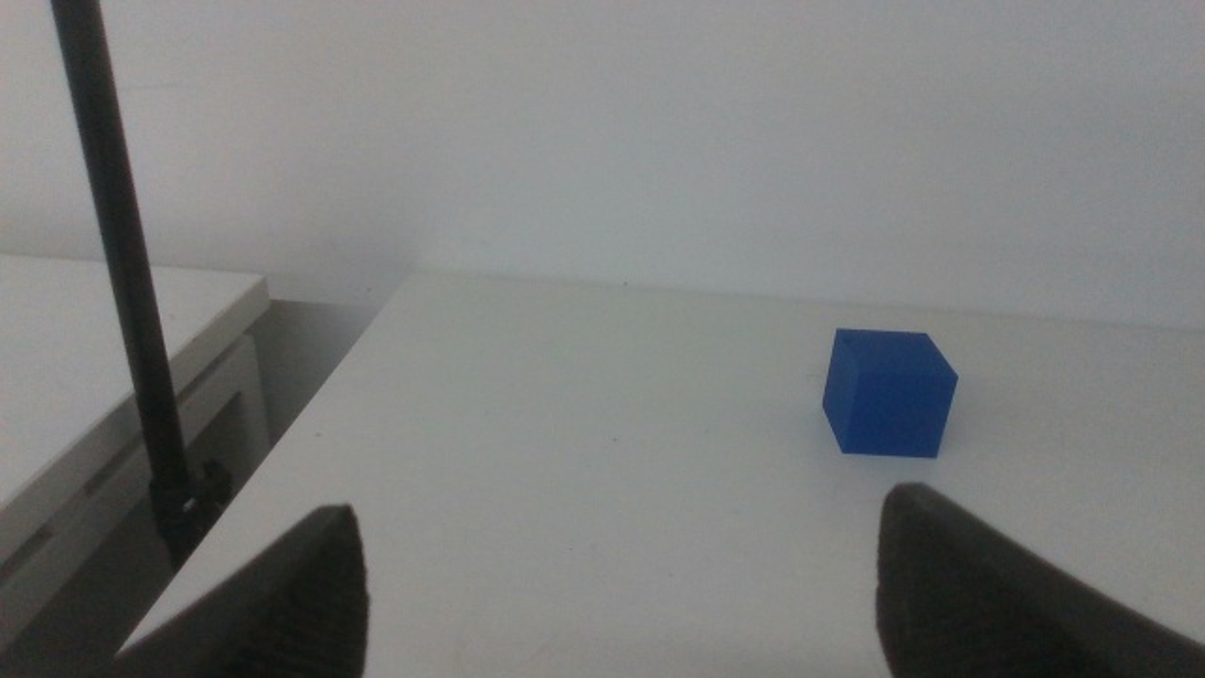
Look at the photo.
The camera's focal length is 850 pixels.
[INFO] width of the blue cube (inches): 2.8
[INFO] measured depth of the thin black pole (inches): 17.4
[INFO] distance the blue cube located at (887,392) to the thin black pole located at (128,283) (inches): 15.6
